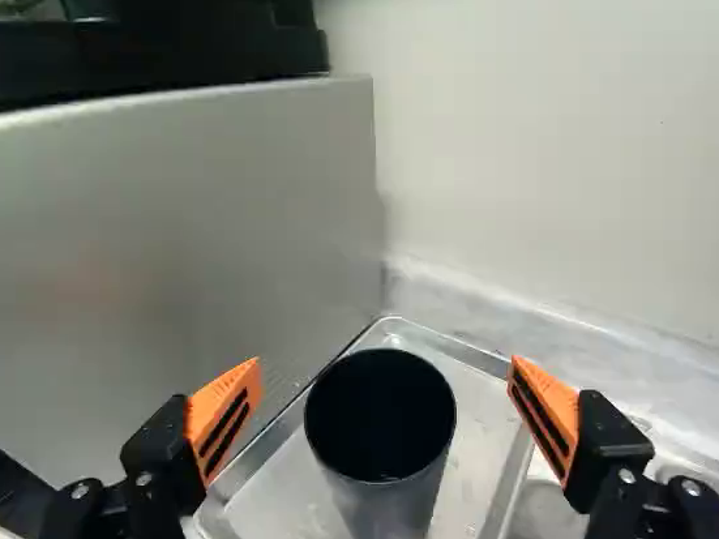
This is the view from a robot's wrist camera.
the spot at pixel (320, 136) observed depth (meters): 0.277
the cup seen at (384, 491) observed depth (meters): 0.143
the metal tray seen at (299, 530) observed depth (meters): 0.260
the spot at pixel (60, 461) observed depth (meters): 0.177
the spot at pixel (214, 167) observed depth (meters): 0.211
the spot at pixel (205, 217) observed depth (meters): 0.214
